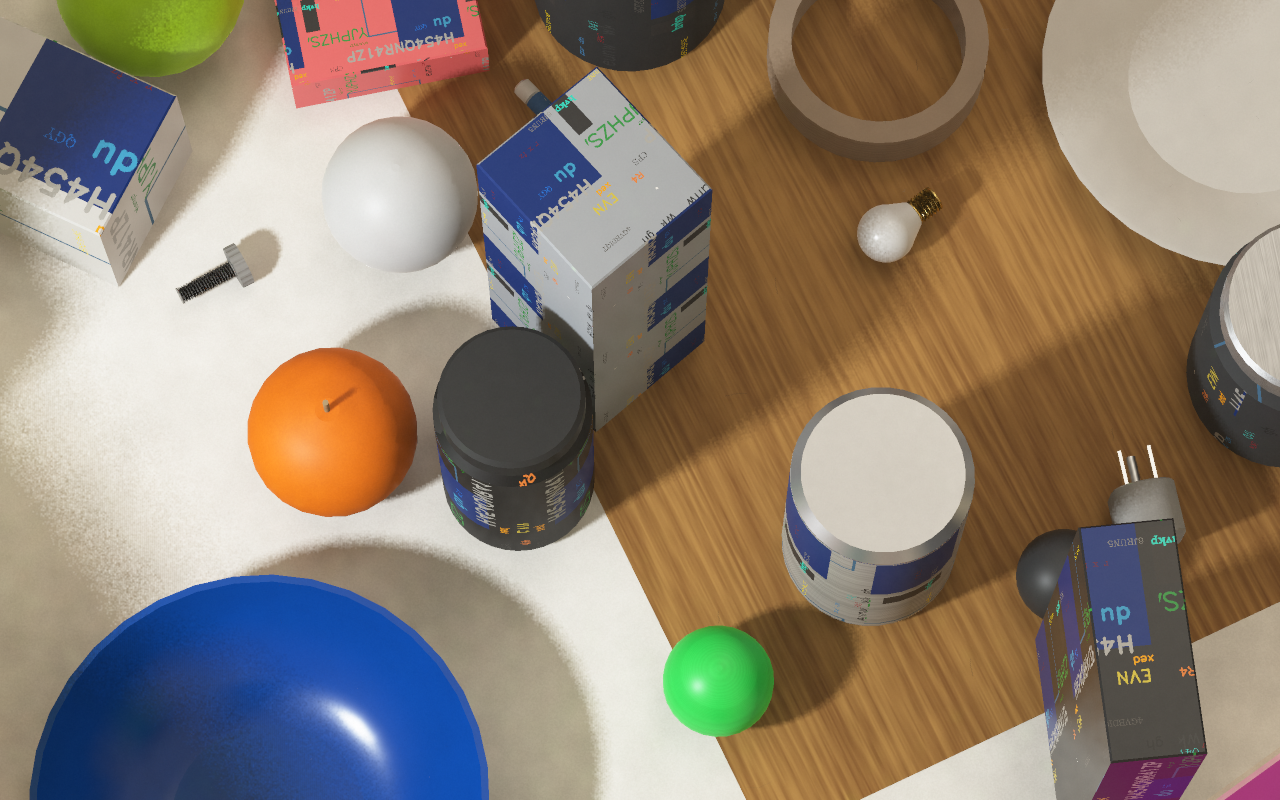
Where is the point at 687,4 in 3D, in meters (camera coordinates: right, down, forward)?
(0.020, -0.168, 1.798)

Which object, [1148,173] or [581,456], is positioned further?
[1148,173]

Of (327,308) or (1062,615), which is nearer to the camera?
(1062,615)

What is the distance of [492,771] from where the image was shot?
5.796 feet

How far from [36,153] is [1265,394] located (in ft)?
1.71

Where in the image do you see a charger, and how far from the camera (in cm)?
(1145, 496), 176.4 cm

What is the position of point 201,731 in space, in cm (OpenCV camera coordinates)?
(-18.3, 13.8, 176.6)

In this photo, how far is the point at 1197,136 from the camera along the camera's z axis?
1.84m

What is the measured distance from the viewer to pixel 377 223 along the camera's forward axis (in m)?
1.78

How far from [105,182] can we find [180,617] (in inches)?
7.30

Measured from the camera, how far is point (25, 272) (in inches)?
72.06

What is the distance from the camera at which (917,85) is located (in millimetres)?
1856

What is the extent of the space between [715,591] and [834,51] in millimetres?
251

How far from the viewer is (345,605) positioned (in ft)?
5.72

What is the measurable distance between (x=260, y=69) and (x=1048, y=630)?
0.43 m

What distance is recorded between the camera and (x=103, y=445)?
1808 mm

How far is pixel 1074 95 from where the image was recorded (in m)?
1.84
